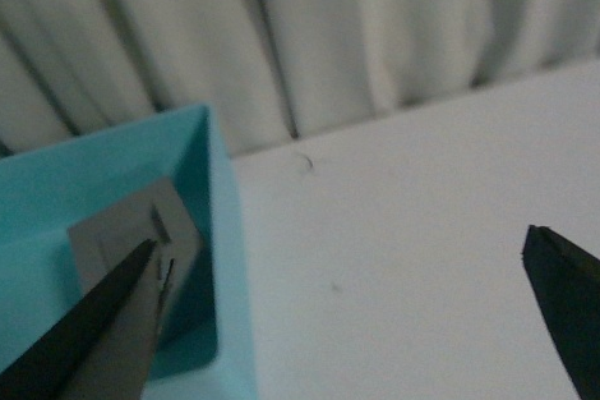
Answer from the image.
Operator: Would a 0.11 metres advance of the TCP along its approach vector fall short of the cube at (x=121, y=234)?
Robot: yes
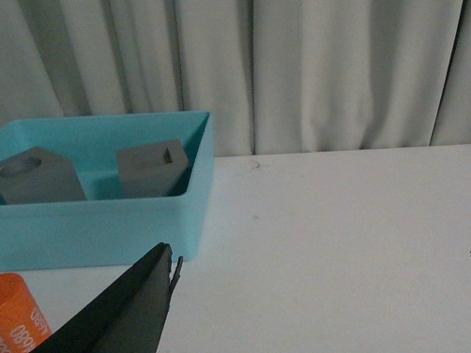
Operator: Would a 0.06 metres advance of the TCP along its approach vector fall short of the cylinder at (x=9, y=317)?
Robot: yes
